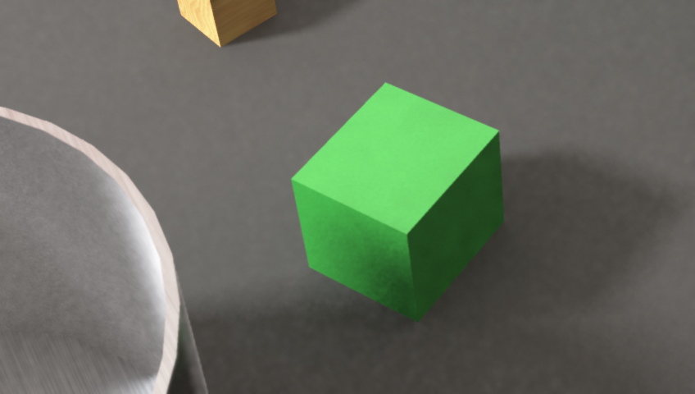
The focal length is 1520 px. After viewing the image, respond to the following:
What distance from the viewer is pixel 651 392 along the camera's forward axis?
420mm

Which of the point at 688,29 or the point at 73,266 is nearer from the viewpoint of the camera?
the point at 73,266

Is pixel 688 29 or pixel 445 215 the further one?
pixel 688 29

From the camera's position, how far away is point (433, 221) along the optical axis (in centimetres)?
42.8

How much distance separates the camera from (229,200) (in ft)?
1.602

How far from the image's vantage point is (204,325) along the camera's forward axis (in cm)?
45.5

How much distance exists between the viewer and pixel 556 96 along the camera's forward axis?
19.83 inches

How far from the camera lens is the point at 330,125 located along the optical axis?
1.662 feet

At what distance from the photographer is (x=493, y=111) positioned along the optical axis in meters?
0.502

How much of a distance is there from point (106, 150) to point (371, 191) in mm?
120

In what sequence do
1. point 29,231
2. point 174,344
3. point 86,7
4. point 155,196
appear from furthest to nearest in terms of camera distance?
point 86,7 → point 155,196 → point 29,231 → point 174,344

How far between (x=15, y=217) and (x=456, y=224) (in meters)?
0.125

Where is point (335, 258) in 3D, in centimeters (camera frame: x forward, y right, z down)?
(45.2, -0.4, 1.8)

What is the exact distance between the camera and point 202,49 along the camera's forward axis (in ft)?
1.772

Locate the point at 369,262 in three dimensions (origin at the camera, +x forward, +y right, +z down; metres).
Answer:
(0.440, 0.006, 0.019)

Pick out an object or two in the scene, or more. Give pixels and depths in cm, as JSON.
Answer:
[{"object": "block", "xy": [401, 199], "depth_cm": 42.6}]

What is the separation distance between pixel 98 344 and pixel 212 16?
13.8cm

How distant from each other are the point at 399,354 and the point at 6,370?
11.5 centimetres
